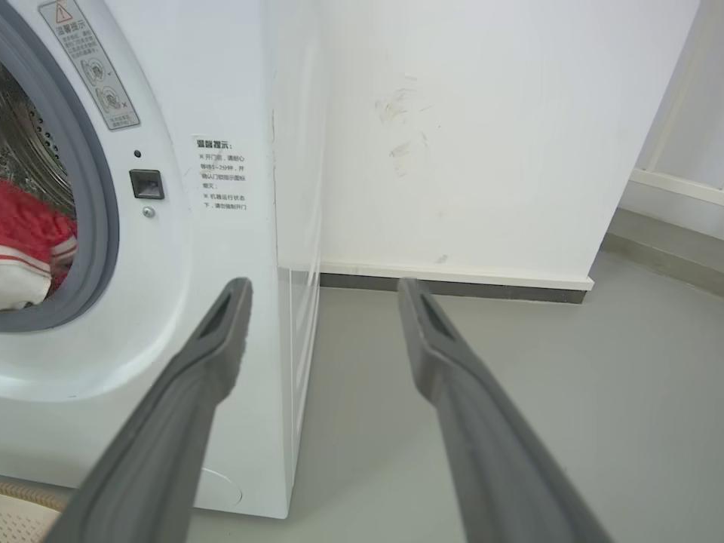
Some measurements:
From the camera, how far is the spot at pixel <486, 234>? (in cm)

92 centimetres, roughly.

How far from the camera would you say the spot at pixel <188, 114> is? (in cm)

Estimated at 22 centimetres.

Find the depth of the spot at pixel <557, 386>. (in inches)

Roughly 31 inches.

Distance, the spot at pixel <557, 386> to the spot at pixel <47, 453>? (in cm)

Roughly 87 centimetres.

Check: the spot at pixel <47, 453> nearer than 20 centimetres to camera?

no

